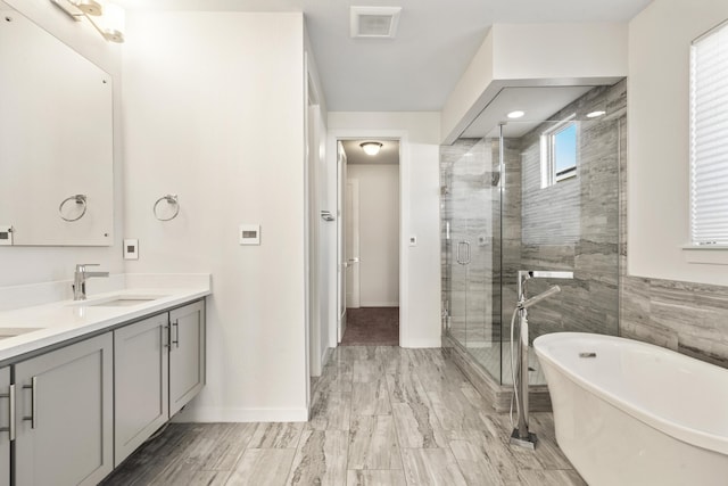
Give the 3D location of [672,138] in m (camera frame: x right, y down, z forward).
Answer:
(1.73, -0.59, 1.86)

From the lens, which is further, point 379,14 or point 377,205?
point 377,205

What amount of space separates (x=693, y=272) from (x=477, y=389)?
1.52m

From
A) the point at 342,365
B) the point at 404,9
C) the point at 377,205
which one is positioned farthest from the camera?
the point at 377,205

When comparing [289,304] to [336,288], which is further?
[336,288]

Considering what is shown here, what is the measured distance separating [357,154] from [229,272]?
141 inches

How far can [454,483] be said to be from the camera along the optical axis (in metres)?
1.55

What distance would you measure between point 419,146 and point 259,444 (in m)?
3.03

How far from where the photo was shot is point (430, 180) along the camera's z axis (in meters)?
3.61

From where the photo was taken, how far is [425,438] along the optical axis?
75.0 inches

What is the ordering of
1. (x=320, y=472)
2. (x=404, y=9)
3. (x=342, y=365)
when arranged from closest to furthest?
(x=320, y=472) < (x=404, y=9) < (x=342, y=365)

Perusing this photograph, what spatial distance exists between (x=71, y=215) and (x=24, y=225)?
0.80 ft

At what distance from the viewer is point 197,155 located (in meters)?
2.08

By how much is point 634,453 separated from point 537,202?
207cm

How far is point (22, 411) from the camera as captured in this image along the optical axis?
970 mm

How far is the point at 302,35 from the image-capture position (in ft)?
6.75

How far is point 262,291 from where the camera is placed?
2080mm

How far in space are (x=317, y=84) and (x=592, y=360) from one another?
2.75 m

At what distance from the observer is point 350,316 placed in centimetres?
515

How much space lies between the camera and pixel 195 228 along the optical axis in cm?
208

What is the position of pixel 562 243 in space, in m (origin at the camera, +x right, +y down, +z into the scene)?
(1.62, 0.00, 2.70)

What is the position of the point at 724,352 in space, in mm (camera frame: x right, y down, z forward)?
(1726, 523, 1592)

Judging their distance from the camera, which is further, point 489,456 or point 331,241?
point 331,241
